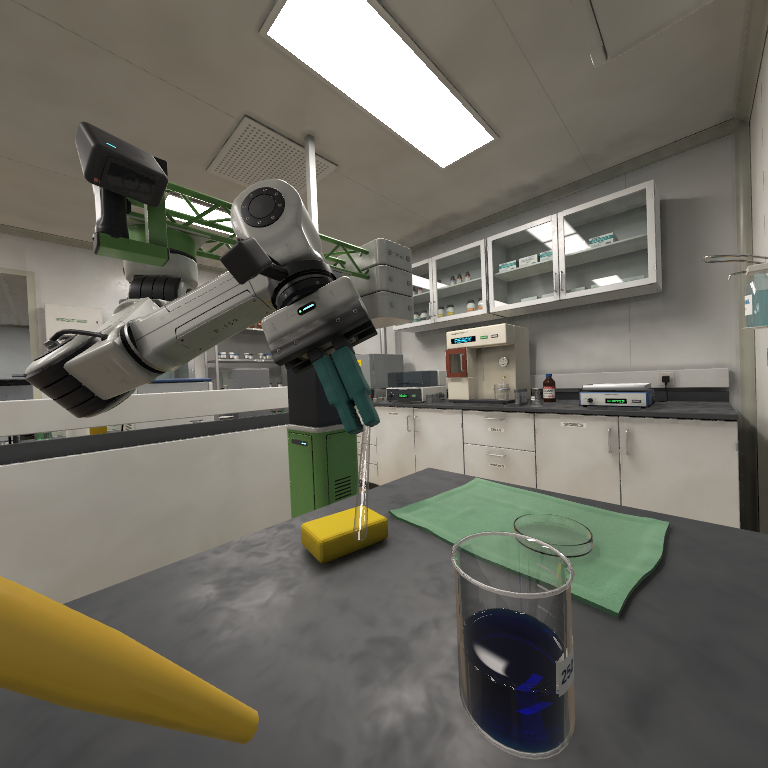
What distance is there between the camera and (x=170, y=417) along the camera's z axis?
1.323 meters

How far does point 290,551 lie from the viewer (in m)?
0.418

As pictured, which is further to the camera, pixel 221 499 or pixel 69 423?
pixel 221 499

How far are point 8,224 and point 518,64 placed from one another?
12.305 feet

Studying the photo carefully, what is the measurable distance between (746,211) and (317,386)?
2.522 metres

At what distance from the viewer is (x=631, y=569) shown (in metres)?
0.342

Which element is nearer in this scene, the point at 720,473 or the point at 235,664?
the point at 235,664

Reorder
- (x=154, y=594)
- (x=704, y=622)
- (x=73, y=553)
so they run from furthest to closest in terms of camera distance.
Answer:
(x=73, y=553) > (x=154, y=594) > (x=704, y=622)

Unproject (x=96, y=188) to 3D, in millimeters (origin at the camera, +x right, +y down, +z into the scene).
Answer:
(-464, -316, 529)

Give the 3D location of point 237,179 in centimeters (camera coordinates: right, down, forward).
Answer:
(-95.0, -132.7, 212.4)

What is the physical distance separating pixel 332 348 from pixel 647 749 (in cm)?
34.0

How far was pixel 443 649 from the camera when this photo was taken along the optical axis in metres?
0.258

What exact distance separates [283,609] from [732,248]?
275.4cm

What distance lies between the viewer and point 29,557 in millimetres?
1028

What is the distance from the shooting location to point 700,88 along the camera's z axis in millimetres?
1591

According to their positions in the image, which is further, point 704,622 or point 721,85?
point 721,85

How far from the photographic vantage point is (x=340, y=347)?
0.976 ft

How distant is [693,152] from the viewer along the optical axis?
1.943 meters

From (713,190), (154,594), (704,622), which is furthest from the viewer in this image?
(713,190)

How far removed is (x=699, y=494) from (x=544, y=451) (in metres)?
0.679

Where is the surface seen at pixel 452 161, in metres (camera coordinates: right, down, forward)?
(0.425, -1.381, 2.031)

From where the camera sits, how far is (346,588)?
339 mm

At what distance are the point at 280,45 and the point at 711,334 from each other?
263.2 centimetres
